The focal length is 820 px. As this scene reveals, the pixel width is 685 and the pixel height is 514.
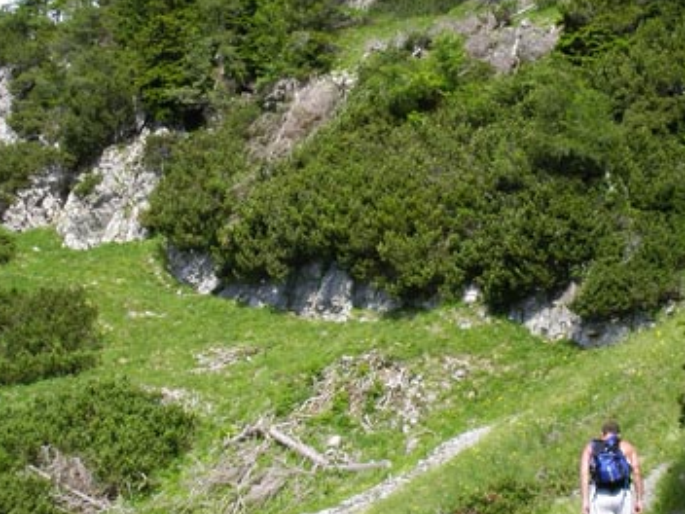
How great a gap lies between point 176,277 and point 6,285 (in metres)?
6.79

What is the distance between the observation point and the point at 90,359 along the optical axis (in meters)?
25.8

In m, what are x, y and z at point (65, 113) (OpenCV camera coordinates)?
(-14.70, -7.58, 42.21)

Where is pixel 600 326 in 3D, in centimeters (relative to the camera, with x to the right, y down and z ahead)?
(653, 173, 2150)

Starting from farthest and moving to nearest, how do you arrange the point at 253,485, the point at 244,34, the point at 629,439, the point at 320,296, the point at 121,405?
the point at 244,34 > the point at 320,296 > the point at 121,405 > the point at 253,485 > the point at 629,439

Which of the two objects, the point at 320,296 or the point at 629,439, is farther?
the point at 320,296

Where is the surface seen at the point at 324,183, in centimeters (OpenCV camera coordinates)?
(-67, -260, 2893)

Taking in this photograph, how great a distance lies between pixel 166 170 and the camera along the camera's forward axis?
37239mm

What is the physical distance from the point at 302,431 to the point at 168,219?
15.6 meters

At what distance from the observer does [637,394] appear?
14412 millimetres

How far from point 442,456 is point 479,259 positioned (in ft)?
25.5

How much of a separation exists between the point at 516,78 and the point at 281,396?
15145 mm

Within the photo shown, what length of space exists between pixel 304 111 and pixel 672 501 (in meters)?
27.9

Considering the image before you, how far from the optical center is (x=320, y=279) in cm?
2789

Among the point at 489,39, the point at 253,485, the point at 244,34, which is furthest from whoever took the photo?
the point at 244,34

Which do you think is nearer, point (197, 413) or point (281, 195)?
point (197, 413)

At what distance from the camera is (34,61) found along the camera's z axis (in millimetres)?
48128

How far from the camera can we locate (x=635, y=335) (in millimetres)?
20285

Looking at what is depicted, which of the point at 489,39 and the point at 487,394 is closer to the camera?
the point at 487,394

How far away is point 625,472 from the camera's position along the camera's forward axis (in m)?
8.58

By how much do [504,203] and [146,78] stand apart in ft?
74.5

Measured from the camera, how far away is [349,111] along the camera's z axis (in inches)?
1294

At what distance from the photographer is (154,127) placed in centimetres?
4034
